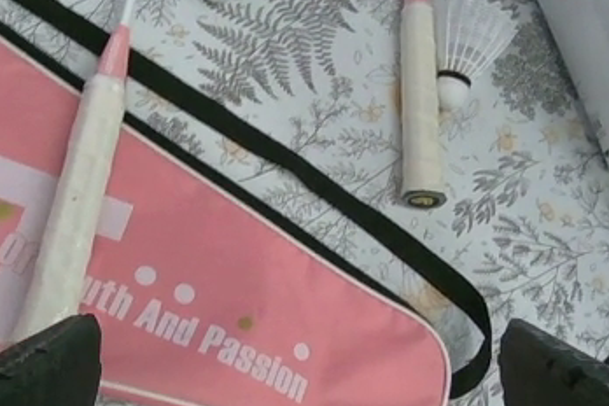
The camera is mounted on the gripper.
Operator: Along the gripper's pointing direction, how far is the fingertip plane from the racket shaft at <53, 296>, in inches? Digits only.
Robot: 4.7
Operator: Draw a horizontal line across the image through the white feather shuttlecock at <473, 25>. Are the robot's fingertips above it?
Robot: Nope.
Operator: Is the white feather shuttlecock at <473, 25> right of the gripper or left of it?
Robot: right
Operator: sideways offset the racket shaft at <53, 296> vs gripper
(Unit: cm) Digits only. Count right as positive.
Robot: -12.5
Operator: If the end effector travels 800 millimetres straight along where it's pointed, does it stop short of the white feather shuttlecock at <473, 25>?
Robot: Nope.
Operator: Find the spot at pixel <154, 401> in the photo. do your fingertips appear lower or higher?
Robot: Higher.
